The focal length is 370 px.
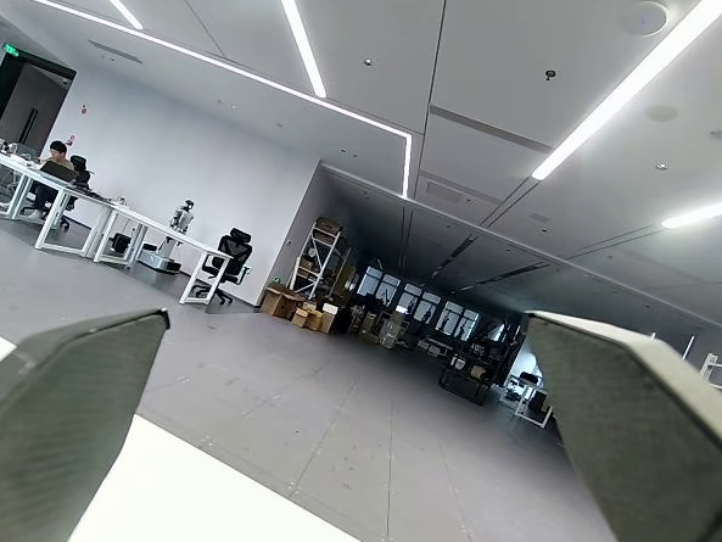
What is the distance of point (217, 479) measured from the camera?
16.09 inches

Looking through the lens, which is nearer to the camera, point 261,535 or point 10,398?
point 10,398

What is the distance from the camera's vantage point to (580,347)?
0.074 metres

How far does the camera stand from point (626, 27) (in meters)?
1.672

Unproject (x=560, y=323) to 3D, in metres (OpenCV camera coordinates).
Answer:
(0.043, 0.012, 0.082)

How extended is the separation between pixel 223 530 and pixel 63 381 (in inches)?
15.05

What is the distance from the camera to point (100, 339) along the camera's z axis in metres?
0.064

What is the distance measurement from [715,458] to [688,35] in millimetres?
2209

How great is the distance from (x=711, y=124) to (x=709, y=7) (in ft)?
2.310

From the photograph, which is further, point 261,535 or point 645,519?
point 261,535

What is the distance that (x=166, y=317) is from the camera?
8.9 cm

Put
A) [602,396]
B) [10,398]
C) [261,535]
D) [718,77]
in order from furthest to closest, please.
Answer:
1. [718,77]
2. [261,535]
3. [602,396]
4. [10,398]

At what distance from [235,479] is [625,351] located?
18.64 inches

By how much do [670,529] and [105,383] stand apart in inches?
3.74

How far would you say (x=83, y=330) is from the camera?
0.198 feet

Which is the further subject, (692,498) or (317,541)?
(317,541)

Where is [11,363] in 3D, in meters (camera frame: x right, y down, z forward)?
(-0.051, 0.013, 0.051)

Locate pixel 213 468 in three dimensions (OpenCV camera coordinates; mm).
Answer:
(-177, 237, 424)

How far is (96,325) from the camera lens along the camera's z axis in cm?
6.4

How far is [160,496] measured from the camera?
13.73 inches

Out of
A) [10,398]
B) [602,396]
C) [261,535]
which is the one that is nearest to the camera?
[10,398]

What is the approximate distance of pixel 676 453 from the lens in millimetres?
52

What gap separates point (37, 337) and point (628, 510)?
0.101 metres
